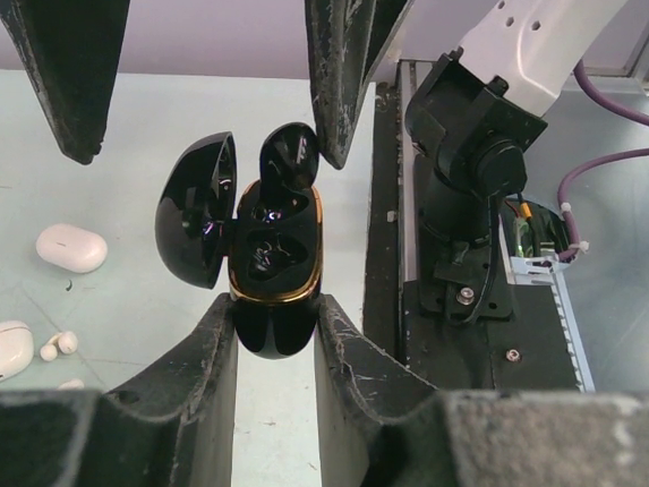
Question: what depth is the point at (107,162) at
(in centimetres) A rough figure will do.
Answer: 52

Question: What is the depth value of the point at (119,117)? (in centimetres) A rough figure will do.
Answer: 58

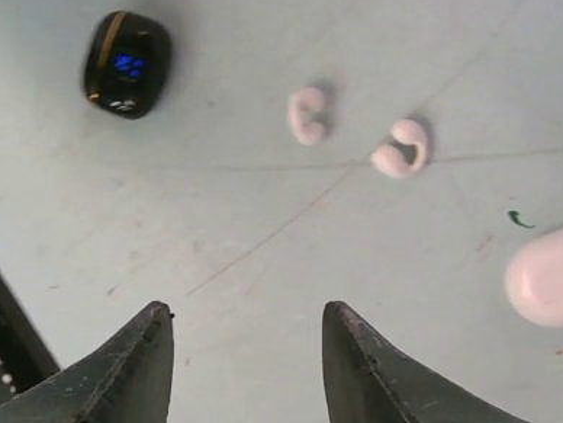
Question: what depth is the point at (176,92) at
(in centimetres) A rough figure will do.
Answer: 34

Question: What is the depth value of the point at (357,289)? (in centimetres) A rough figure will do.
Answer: 31

